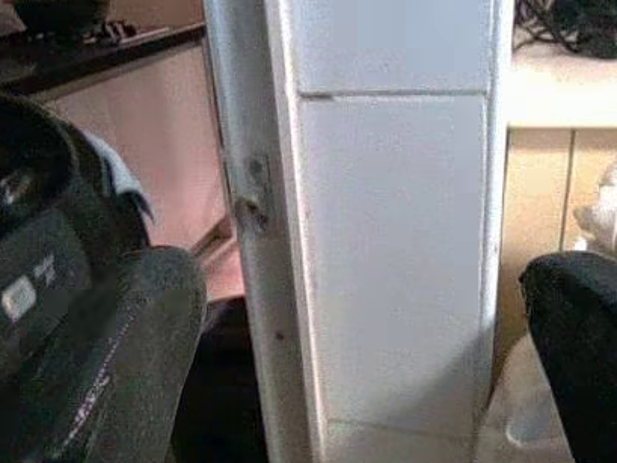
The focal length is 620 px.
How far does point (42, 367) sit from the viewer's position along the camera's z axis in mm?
68

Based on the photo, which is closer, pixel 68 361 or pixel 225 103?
pixel 68 361

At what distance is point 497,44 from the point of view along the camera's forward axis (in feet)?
1.162

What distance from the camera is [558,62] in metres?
0.740

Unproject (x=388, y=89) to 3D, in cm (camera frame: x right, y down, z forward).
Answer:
(5.0, -8.9, 38.2)

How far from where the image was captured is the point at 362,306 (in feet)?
1.525

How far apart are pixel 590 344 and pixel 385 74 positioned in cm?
31.8

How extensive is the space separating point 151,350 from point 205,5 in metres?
0.340

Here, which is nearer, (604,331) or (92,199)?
(604,331)

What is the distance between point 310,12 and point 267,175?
112mm

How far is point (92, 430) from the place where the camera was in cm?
6.3

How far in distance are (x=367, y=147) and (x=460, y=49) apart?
86 mm

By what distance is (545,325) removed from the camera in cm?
9.6

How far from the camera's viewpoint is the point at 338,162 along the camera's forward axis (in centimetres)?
41.5

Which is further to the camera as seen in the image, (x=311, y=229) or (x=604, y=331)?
(x=311, y=229)

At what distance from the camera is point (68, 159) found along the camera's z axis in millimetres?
327

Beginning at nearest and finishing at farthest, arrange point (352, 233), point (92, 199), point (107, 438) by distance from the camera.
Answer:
point (107, 438) < point (92, 199) < point (352, 233)

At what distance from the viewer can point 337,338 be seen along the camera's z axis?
48.6cm

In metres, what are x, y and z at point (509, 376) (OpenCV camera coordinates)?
(0.126, 0.091, 0.385)

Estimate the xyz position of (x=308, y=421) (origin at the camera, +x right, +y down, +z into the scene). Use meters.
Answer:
(0.000, 0.165, 0.534)

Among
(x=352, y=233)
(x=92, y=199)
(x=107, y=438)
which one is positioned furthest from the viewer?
(x=352, y=233)

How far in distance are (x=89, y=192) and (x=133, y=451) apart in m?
0.274

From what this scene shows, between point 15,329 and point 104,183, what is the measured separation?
0.330 ft
